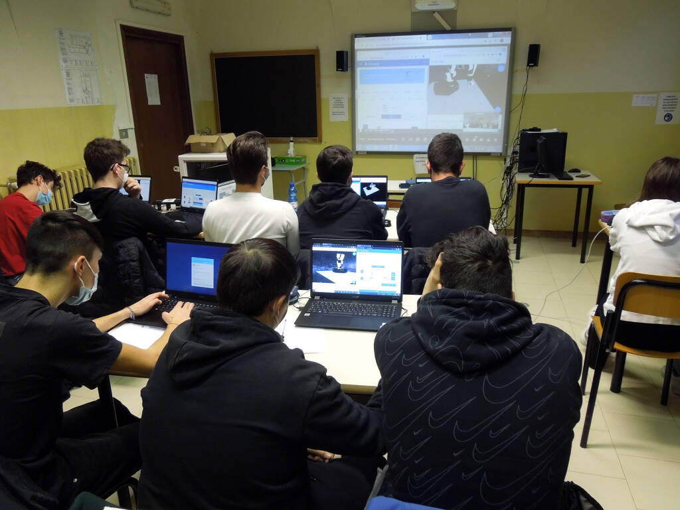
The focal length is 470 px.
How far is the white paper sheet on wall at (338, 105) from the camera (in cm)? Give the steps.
Opposite edges: (338, 93), (338, 121)
Actual span ≈ 34.2 cm
Apparent span = 121 − 93 = 28 px
Depth = focal length × actual span ÷ apparent span = 470 × 34.2 ÷ 28 = 574.1 cm
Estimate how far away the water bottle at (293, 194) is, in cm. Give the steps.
Opposite edges: (293, 182), (296, 211)
Actual span ≈ 28.9 cm
Apparent span = √((296 − 293)² + (211 − 182)²) = 29 px
Depth = focal length × actual span ÷ apparent span = 470 × 28.9 ÷ 29 = 468.4 cm
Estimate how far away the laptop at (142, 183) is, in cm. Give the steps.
Opposite edges: (119, 190), (151, 190)
Actual span ≈ 26.5 cm
Apparent span = 151 − 119 = 32 px
Depth = focal length × actual span ÷ apparent span = 470 × 26.5 ÷ 32 = 389.2 cm
